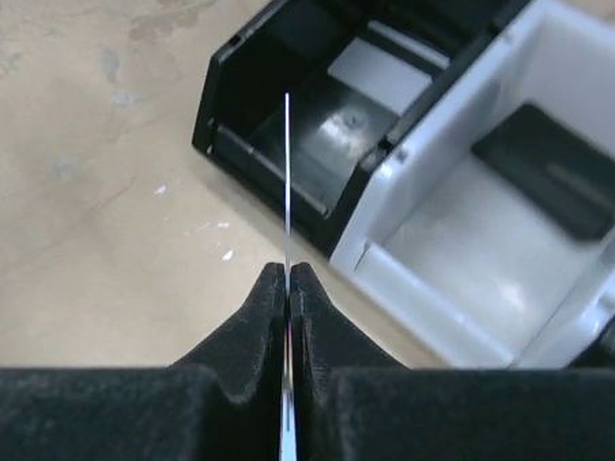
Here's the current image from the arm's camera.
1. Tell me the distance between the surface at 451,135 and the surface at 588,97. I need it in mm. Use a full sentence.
The estimated distance from the surface at 588,97 to the surface at 451,135 is 85 mm.
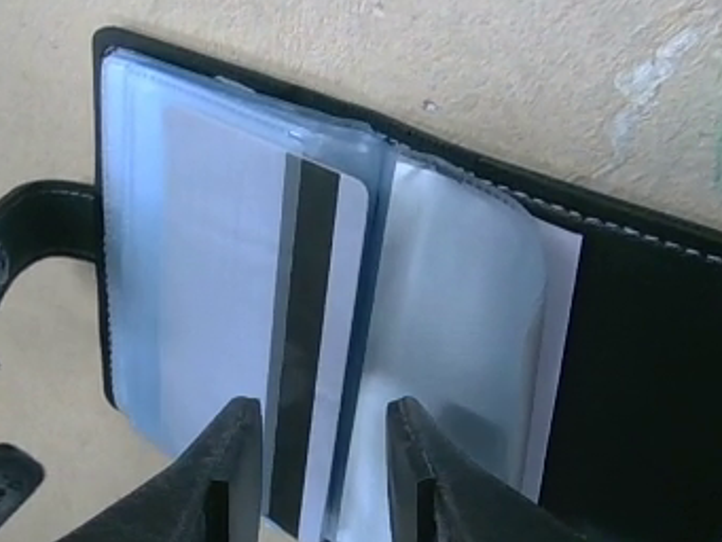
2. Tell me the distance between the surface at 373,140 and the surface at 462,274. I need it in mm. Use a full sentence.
The estimated distance from the surface at 462,274 to the surface at 373,140 is 28 mm.
